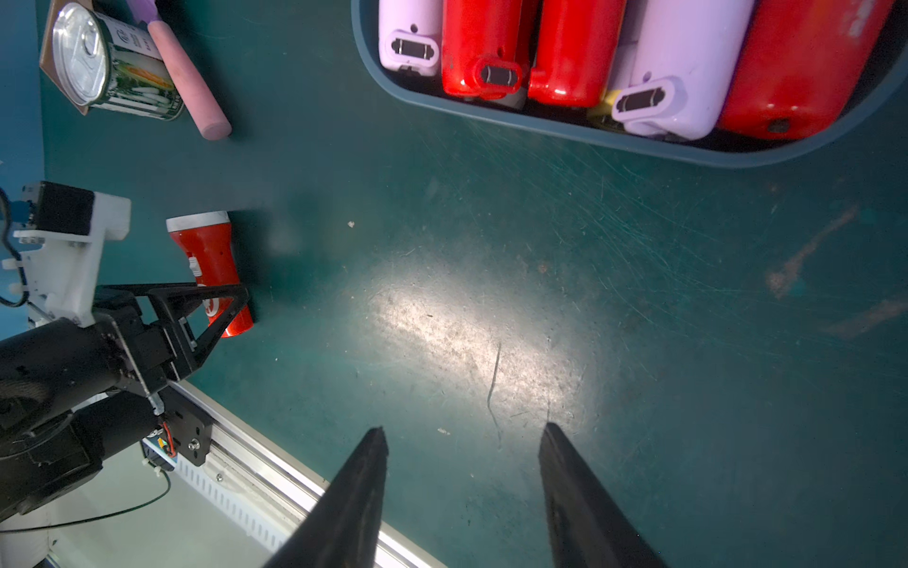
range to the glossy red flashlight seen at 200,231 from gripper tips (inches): 13
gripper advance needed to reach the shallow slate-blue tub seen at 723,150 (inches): 4
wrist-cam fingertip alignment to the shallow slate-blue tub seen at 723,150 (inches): right: 5, up: 3
